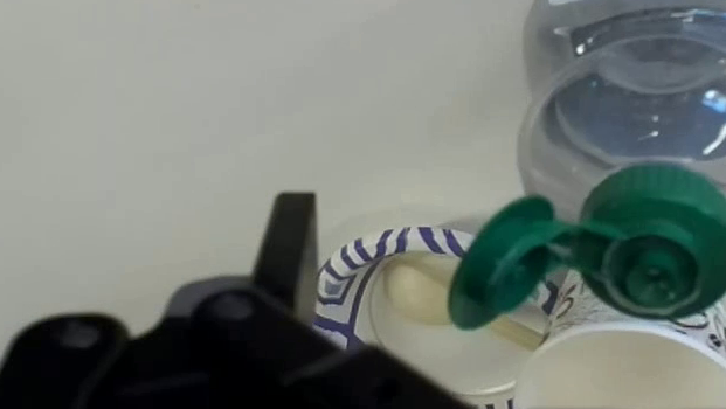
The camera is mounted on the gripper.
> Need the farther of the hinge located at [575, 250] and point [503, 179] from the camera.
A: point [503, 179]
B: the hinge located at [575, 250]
A
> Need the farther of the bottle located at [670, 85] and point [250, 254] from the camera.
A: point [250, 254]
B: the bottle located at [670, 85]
A
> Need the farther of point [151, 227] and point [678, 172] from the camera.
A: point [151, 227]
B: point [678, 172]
A
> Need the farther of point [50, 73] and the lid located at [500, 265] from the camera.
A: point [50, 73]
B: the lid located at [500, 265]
A
